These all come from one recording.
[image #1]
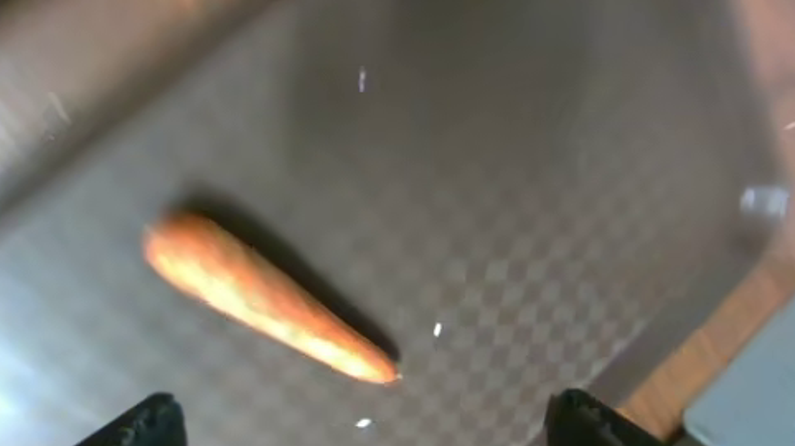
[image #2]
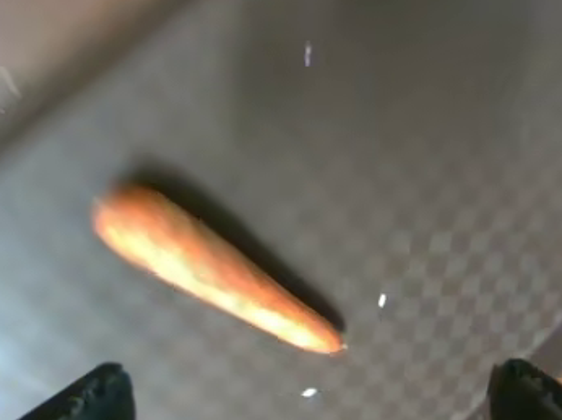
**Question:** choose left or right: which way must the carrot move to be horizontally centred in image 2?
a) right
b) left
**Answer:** a

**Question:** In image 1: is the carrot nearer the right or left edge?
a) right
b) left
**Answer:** b

